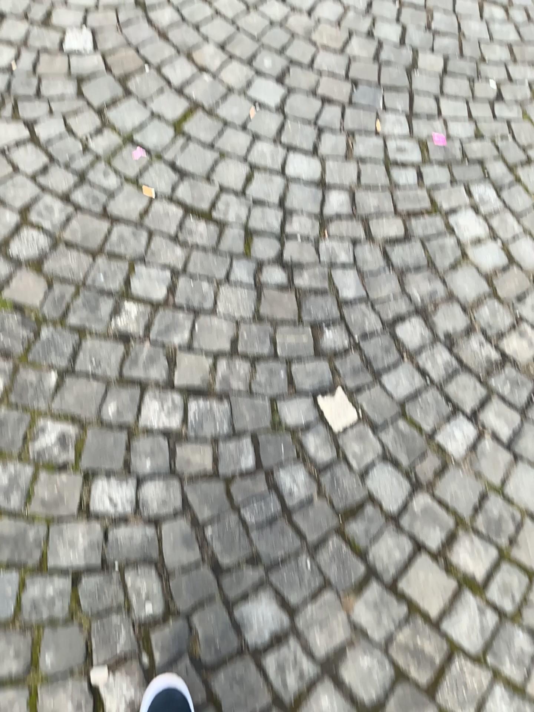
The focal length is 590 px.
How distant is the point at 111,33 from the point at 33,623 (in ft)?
5.39

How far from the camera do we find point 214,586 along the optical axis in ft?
3.85

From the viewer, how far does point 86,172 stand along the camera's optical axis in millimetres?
1601

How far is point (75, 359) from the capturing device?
1.36 meters

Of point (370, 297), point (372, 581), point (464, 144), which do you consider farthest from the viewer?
point (464, 144)

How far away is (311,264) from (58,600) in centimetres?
97

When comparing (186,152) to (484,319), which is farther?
(186,152)

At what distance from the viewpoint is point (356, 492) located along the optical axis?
129cm

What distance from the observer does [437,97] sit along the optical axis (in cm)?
187

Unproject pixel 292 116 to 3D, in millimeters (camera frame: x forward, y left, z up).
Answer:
(1762, -78, 693)

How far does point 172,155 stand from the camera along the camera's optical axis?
1652 millimetres

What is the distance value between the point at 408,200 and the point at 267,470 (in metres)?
0.89

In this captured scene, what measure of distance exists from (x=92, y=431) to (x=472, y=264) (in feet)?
3.53

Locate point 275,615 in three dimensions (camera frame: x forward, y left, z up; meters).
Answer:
(1.17, -0.02, -0.53)

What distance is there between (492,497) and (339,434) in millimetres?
368

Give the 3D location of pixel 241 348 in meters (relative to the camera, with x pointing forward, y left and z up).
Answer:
(1.42, 0.06, 0.00)

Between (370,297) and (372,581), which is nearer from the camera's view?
(372,581)

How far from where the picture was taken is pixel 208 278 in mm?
1494

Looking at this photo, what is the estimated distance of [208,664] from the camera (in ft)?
3.65

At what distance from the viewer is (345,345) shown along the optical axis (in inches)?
57.2

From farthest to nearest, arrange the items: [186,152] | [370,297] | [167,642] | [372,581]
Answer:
[186,152] > [370,297] > [372,581] > [167,642]

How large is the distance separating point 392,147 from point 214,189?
0.56 m

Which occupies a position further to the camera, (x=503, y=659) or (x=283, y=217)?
(x=283, y=217)
